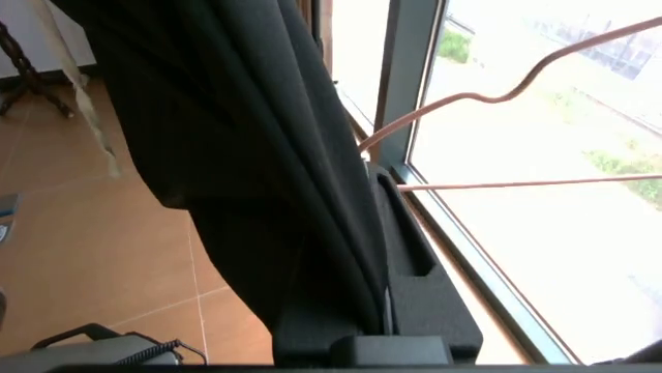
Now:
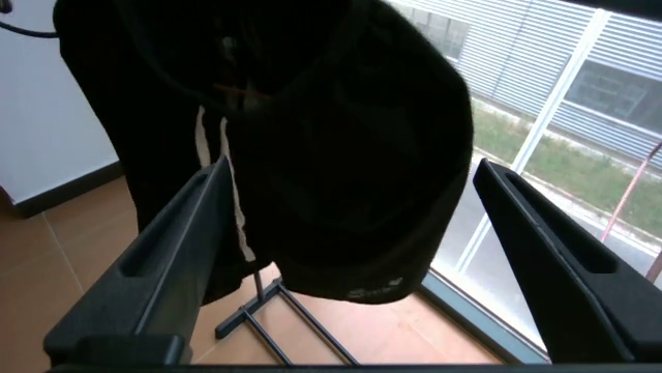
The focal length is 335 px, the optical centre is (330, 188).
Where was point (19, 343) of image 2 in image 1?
[132, 220]
